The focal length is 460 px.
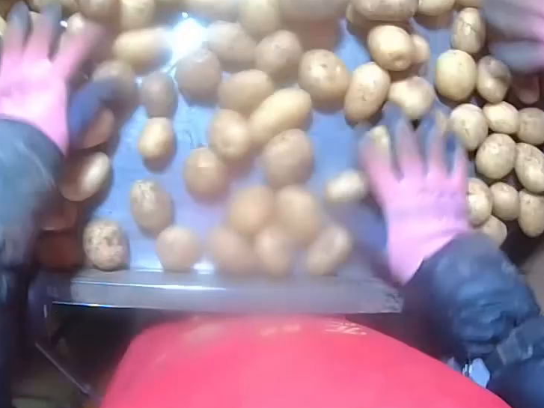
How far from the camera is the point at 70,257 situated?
1.464ft

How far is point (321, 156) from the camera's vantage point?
1.612ft

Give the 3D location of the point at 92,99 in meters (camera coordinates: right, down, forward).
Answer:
(-0.161, -0.095, 0.387)

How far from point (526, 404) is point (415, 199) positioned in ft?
0.70

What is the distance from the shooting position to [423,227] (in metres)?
0.41

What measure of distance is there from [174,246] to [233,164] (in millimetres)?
100

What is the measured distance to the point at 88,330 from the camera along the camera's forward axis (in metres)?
0.68

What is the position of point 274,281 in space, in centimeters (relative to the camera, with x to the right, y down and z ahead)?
(0.3, 7.8, 46.2)

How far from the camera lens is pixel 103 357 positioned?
65.3 centimetres

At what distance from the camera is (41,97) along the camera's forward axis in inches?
13.60

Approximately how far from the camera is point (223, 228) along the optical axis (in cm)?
45.7

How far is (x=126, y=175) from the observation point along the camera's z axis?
46.7cm

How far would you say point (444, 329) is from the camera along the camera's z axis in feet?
1.19

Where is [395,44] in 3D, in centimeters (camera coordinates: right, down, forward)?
(11.8, -15.5, 41.6)
